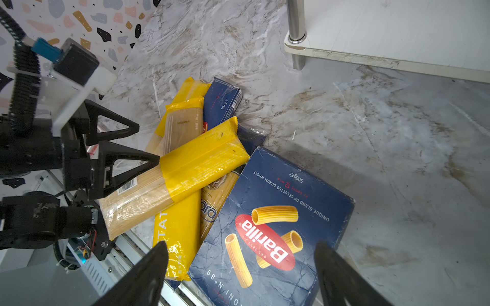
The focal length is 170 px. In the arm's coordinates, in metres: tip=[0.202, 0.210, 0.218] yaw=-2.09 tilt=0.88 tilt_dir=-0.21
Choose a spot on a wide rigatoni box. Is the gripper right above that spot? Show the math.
Wide rigatoni box: pixel (283, 211)
Spot straight below the gripper: (279, 235)
Error right in the image ~ 0.007 m
Error up in the image ~ 0.027 m
Image right, in the arm's axes = (cos(yaw), sin(yaw)) = (cos(-2.09), sin(-2.09)) = (-0.496, -0.868)
Image up, in the arm's axes = (-sin(yaw), cos(yaw)) = (0.868, -0.496)
Move = error right * image right + error up * image up = 0.007 * (-0.496, -0.868) + 0.027 * (0.868, -0.496) = (0.020, -0.019) m
Goal = tip + move = (0.202, 0.210) + (0.020, -0.019) = (0.222, 0.191) m
Distance to move = sqrt(0.020**2 + (-0.019)**2) = 0.028 m
Lined up (within 0.02 m)? 0.028 >= 0.02, so no
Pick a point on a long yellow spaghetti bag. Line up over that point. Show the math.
Long yellow spaghetti bag: pixel (201, 161)
Spot straight below the gripper: (279, 235)
Error right in the image ~ -0.124 m
Error up in the image ~ 0.104 m
Image right, in the arm's axes = (cos(yaw), sin(yaw)) = (cos(-2.09), sin(-2.09)) = (-0.496, -0.868)
Image up, in the arm's axes = (-sin(yaw), cos(yaw)) = (0.868, -0.496)
Move = error right * image right + error up * image up = -0.124 * (-0.496, -0.868) + 0.104 * (0.868, -0.496) = (0.152, 0.056) m
Goal = tip + move = (0.202, 0.210) + (0.152, 0.056) = (0.354, 0.266) m
Distance to move = sqrt(0.152**2 + 0.056**2) = 0.162 m
Already lined up (within 0.02 m)? 0.162 >= 0.02, so no
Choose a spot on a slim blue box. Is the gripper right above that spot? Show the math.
Slim blue box: pixel (223, 94)
Spot straight below the gripper: (279, 235)
Error right in the image ~ -0.101 m
Error up in the image ~ 0.244 m
Image right, in the arm's axes = (cos(yaw), sin(yaw)) = (cos(-2.09), sin(-2.09)) = (-0.496, -0.868)
Image up, in the arm's axes = (-sin(yaw), cos(yaw)) = (0.868, -0.496)
Move = error right * image right + error up * image up = -0.101 * (-0.496, -0.868) + 0.244 * (0.868, -0.496) = (0.262, -0.033) m
Goal = tip + move = (0.202, 0.210) + (0.262, -0.033) = (0.464, 0.177) m
Distance to move = sqrt(0.262**2 + (-0.033)**2) = 0.264 m
Lined up (within 0.02 m)? 0.264 >= 0.02, so no
